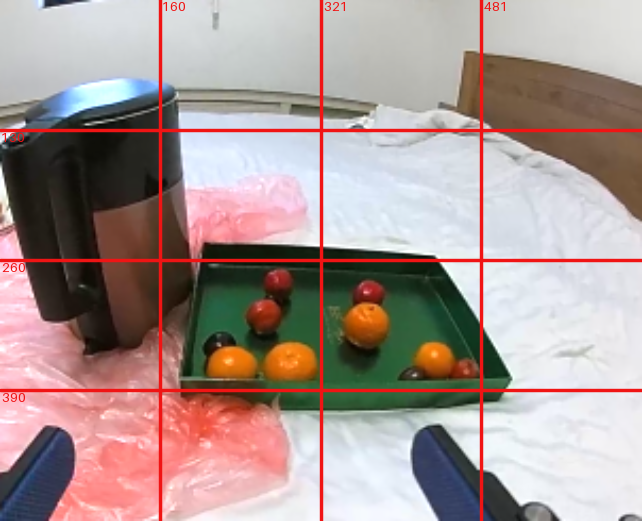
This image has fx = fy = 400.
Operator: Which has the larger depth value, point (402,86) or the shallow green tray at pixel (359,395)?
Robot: point (402,86)
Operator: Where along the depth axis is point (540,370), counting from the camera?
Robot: about 15.3 inches
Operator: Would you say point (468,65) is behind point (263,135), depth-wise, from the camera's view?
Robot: yes
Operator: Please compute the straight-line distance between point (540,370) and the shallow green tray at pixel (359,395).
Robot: about 9.0 inches
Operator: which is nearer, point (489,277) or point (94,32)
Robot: point (489,277)
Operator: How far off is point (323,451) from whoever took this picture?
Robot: about 10.5 inches
